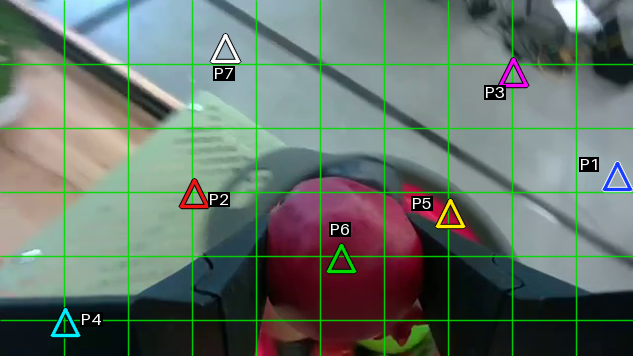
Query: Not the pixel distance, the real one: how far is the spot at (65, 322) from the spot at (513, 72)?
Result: 2.65 m
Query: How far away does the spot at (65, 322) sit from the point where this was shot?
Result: 0.04 m
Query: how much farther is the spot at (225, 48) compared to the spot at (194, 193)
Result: 1.40 m
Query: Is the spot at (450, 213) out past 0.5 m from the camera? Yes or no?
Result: no
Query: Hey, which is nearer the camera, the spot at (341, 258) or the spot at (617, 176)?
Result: the spot at (341, 258)
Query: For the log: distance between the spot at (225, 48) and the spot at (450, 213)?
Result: 1.68 m
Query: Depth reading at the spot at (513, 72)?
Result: 2.18 m
